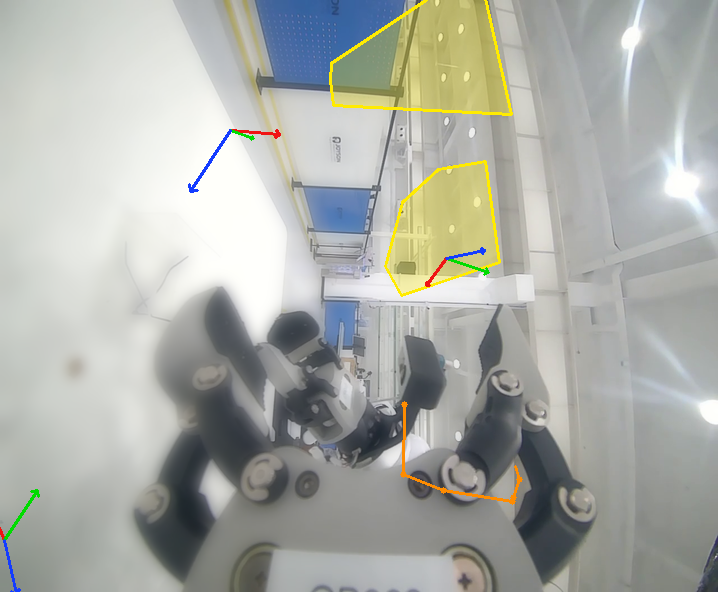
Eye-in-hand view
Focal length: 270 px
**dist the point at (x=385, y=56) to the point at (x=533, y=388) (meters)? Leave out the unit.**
2.38

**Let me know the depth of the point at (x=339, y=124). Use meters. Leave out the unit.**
2.38

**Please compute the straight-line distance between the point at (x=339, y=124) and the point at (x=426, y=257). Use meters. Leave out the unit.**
3.91

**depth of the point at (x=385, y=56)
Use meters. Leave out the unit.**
1.76

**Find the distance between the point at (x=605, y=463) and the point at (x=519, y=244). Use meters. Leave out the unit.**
3.40

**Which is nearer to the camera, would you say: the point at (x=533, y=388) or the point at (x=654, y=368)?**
point at (x=533, y=388)

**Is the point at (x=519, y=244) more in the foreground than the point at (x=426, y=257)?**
Yes.

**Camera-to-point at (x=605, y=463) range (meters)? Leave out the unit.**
3.31

